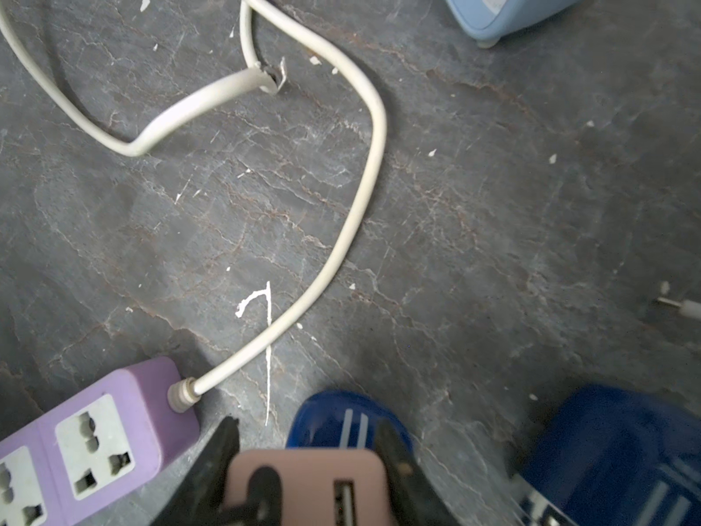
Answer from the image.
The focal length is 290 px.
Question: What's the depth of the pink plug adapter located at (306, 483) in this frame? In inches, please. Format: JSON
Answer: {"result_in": 2.8}

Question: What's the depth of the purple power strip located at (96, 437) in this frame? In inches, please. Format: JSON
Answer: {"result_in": 4.7}

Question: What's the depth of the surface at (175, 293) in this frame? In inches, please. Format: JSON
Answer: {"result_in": 6.1}

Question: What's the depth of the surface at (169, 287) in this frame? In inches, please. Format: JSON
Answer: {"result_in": 6.1}

